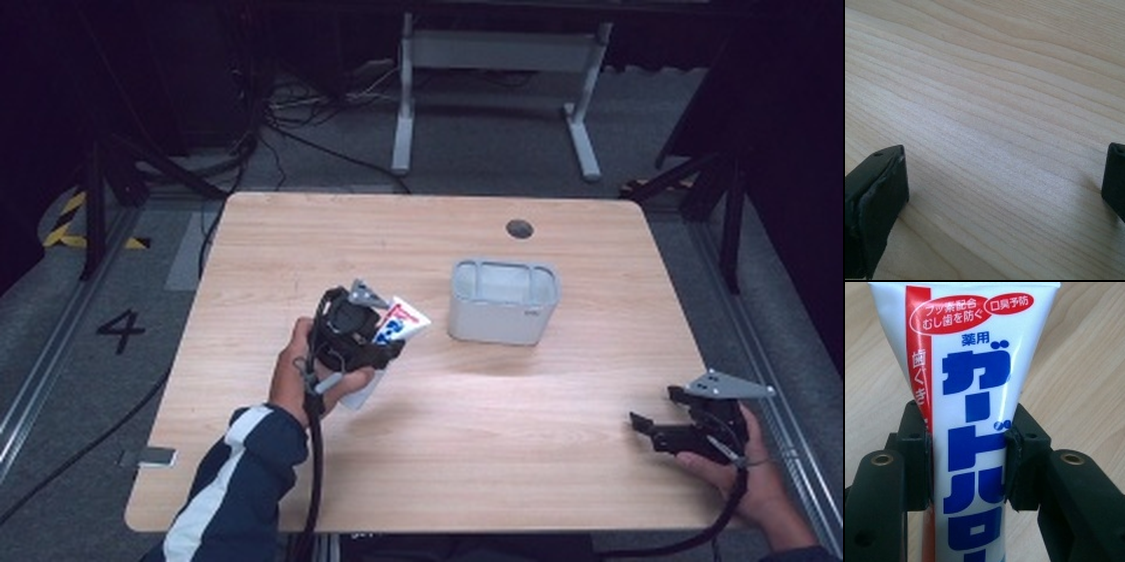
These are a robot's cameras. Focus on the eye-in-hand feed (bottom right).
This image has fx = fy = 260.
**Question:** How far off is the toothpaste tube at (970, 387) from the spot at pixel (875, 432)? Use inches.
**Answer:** ~5.5 in

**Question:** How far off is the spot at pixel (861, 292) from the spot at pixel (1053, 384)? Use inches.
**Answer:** ~8.2 in

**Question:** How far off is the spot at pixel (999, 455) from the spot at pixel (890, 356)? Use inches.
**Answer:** ~6.9 in

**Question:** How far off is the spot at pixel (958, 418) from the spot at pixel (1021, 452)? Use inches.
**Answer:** ~0.9 in

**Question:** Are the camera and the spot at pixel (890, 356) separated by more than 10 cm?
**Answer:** Yes

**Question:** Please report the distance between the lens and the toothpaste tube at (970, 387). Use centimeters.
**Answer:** The depth is 8.1 cm.

